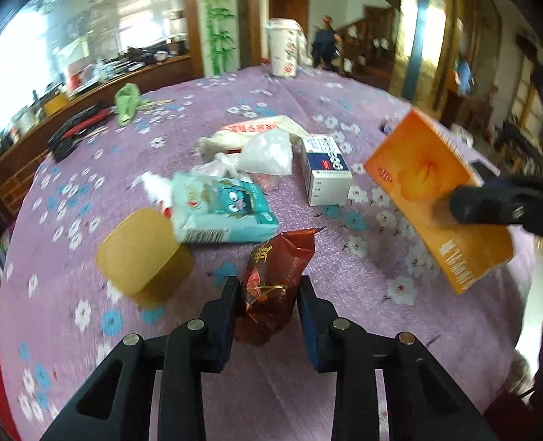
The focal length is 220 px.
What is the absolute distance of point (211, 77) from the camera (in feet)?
1.861

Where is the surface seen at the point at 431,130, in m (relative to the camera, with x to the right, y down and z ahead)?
(0.078, -0.044, 0.079)

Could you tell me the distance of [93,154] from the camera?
289mm

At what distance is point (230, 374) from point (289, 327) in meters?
0.049

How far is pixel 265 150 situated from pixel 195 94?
416 mm

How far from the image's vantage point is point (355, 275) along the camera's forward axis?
15.1 cm

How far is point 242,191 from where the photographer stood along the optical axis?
17.7cm

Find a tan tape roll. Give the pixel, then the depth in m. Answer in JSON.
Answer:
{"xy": [141, 252], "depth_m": 0.128}

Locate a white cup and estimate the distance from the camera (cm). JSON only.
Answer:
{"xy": [284, 49], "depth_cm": 46.1}

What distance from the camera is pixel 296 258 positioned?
112 mm

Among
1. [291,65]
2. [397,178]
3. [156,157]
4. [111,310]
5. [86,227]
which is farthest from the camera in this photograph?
[291,65]

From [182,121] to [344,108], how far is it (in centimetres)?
29.8

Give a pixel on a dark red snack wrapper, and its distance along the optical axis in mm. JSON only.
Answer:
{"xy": [273, 274], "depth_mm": 106}

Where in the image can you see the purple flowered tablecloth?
(341,309)

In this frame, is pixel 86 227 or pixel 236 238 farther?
pixel 86 227

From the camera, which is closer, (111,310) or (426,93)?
(111,310)

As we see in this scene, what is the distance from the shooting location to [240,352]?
0.117m

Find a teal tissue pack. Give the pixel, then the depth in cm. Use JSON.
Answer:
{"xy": [224, 209], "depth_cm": 15.5}

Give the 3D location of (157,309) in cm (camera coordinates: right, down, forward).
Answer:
(-8.1, 6.3, 13.2)

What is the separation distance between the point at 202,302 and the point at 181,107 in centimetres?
41.8

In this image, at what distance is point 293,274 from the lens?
10.8cm

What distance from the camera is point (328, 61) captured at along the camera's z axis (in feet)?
7.570

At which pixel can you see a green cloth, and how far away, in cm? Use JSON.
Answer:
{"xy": [127, 102], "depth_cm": 37.8}
